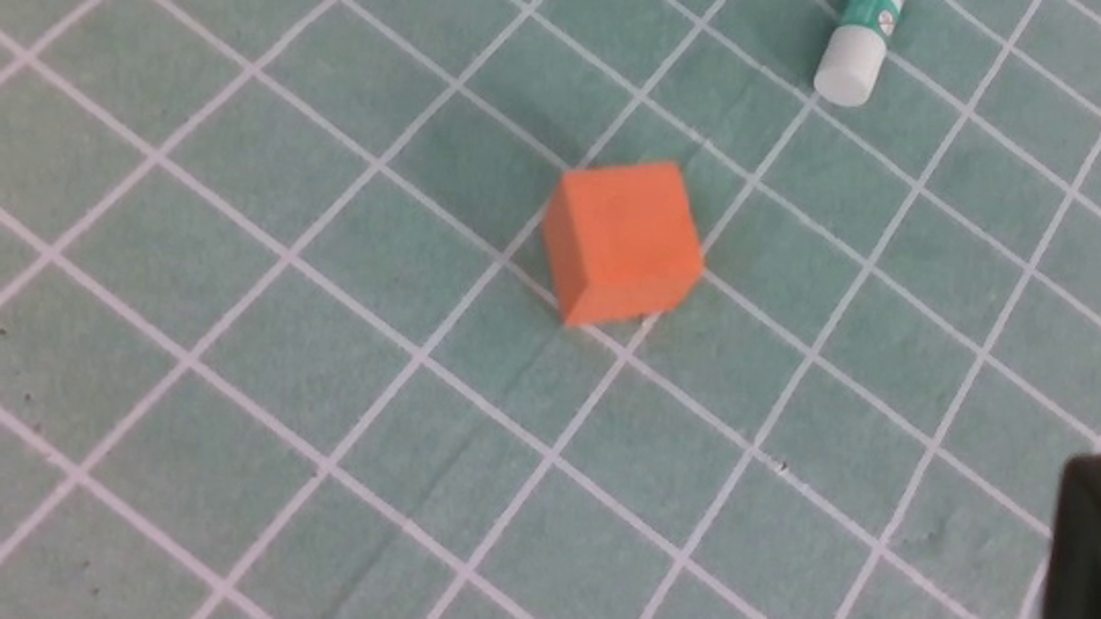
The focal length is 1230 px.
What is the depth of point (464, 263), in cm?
38.5
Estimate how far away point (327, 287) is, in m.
0.370
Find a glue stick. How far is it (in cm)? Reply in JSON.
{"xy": [858, 44], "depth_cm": 44.3}
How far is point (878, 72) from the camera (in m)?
0.467
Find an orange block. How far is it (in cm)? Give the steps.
Location: (618, 228)
Opposite edges: (548, 255), (693, 226)
Span in pixels = √((693 − 548)² + (255 − 226)²) = 148 px
True span ≈ 4.7 cm
Depth = focal length × true span / span in pixels = 1230 × 4.7 / 148 = 39.1 cm
